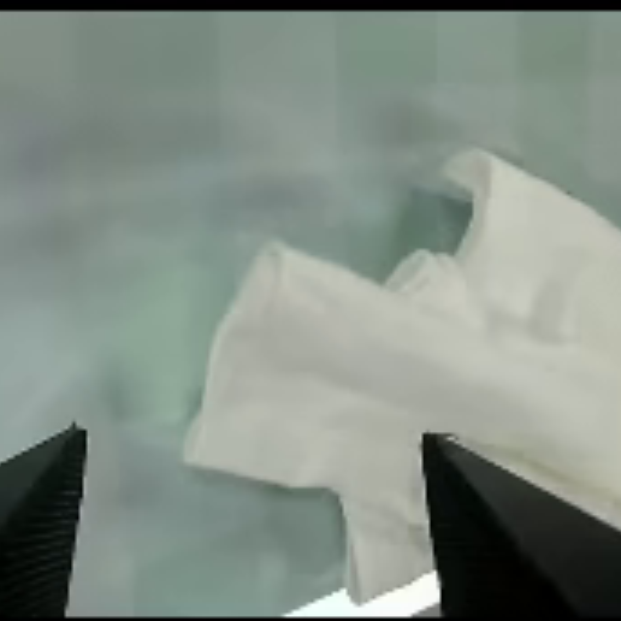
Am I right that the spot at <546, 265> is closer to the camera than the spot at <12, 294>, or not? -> no
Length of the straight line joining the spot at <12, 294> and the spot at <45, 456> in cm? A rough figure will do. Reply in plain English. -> Straight line: 10 cm.
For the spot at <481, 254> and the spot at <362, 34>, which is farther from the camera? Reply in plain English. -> Looks like the spot at <481, 254>.
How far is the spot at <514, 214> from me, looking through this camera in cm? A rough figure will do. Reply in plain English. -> I'd estimate 30 cm.
